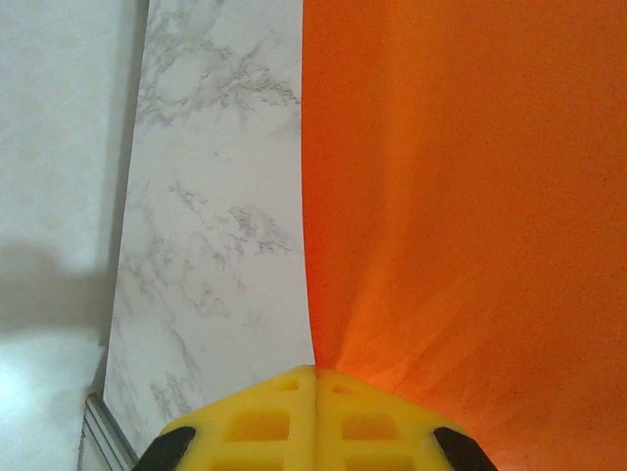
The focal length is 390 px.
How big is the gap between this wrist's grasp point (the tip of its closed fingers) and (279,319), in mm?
240

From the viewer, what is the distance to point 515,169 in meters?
0.190

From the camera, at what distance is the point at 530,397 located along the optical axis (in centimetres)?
18.3

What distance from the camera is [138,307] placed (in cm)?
53.9

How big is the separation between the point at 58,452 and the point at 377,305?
29.30 inches

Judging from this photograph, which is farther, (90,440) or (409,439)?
(90,440)

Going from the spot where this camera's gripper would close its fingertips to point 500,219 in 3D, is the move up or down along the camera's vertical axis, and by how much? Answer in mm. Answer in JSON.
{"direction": "up", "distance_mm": 46}

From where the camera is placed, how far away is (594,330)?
16.8 cm

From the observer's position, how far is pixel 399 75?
0.738 ft

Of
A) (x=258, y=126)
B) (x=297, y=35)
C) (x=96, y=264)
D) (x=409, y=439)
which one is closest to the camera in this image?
(x=409, y=439)

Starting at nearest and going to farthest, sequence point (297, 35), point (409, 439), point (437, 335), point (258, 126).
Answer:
point (409, 439), point (437, 335), point (297, 35), point (258, 126)

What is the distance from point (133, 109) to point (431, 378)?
24.68 inches

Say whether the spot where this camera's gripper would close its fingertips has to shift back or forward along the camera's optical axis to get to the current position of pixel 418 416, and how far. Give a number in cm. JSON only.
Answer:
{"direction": "back", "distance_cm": 2.5}

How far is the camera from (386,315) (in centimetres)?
23.0

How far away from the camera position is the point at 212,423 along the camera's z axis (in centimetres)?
6.6

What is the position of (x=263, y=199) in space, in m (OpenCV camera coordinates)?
(-0.045, -0.035, 0.350)

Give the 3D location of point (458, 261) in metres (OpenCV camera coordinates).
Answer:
(0.077, 0.012, 0.206)

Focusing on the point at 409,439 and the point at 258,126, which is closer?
the point at 409,439

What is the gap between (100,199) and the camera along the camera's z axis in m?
0.632

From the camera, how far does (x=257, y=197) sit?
35.6 centimetres

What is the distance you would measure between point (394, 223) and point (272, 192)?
14.3 centimetres

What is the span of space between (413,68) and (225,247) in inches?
9.76

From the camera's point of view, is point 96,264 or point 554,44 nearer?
point 554,44

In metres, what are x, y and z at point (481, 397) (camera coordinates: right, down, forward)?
(0.086, 0.081, 0.196)

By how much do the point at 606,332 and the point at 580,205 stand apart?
2.22 inches

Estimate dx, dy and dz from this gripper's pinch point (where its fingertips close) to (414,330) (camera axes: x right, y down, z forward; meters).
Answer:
(0.057, 0.016, 0.126)

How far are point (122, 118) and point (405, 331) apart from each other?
600 mm
